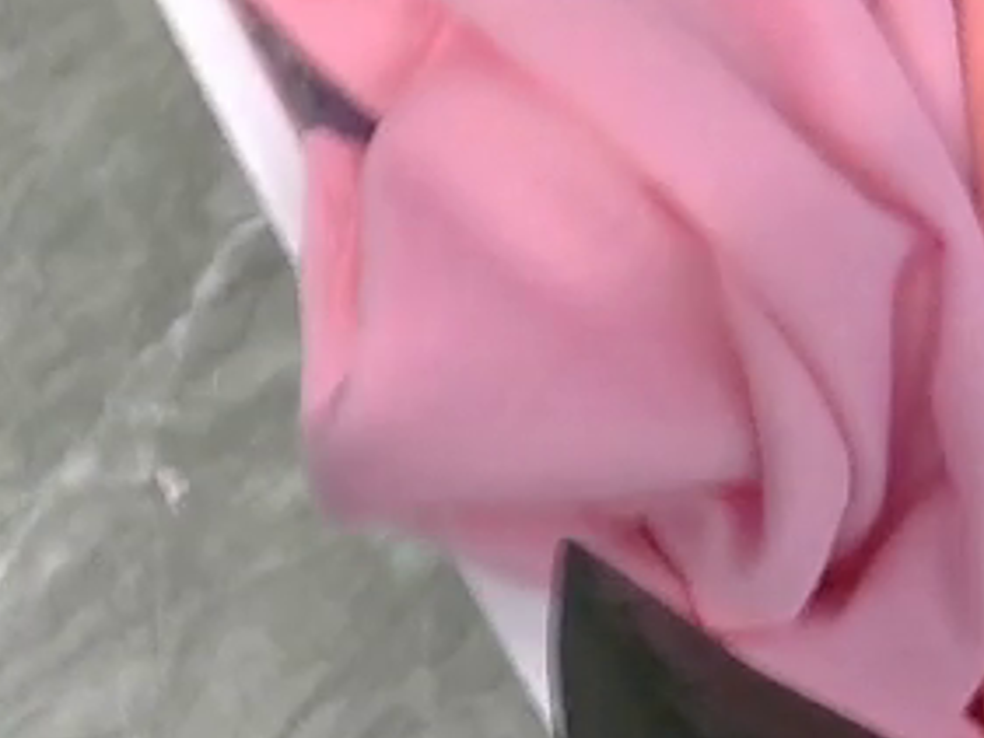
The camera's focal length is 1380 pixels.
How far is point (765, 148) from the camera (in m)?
0.185
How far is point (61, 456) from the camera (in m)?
0.291
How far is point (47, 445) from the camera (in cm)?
29.1
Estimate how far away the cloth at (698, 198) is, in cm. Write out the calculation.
Physical span: about 9.1 cm
Opposite edges: (306, 249), (966, 165)
Span in the image = sqrt((966 - 306)^2 + (249 - 165)^2) = 665 px
Distance = focal length * physical span / span in the image = 1380 * 9.1 / 665 = 18.9 cm
